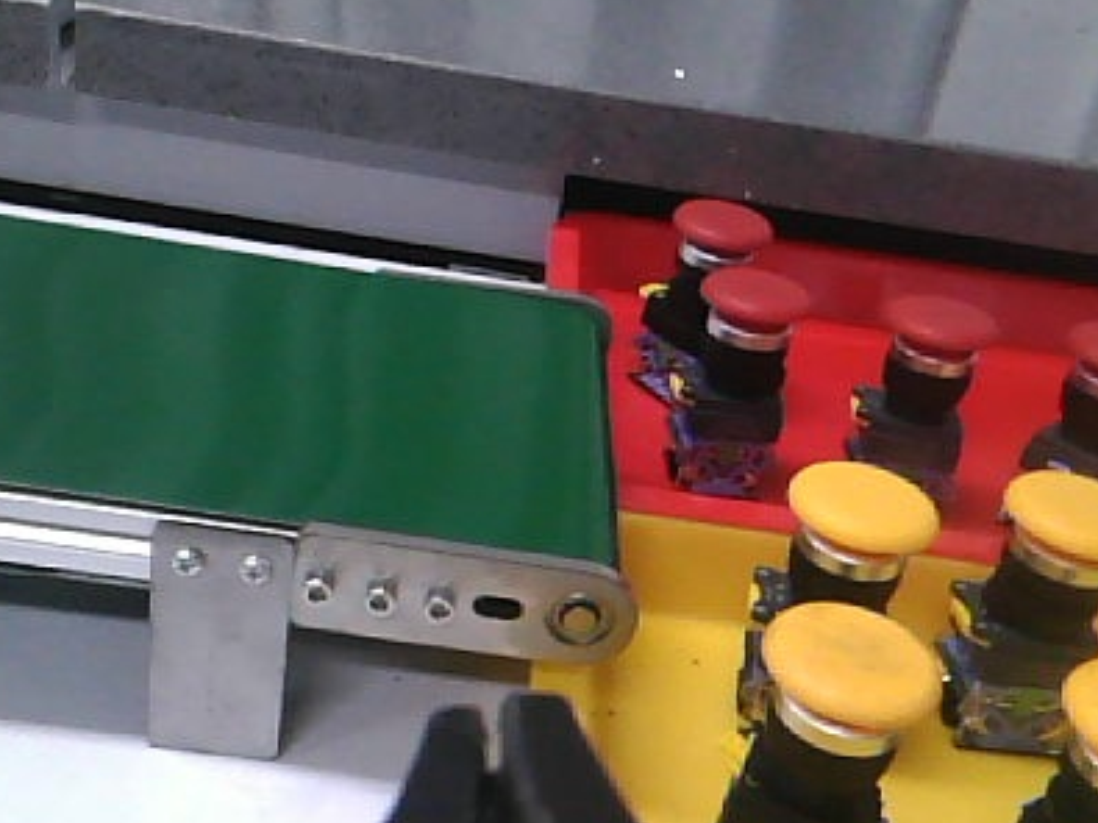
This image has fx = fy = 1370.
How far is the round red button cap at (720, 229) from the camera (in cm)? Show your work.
Real size ≈ 3.5 cm
Edge pixels: (679, 229), (771, 229)
Apparent size = 771 − 679 = 92 px
Depth = focal length × real size / apparent size = 1370 × 3.5 / 92 = 52.1 cm
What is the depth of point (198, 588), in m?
0.32
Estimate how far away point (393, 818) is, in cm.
9.3
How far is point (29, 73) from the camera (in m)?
0.59
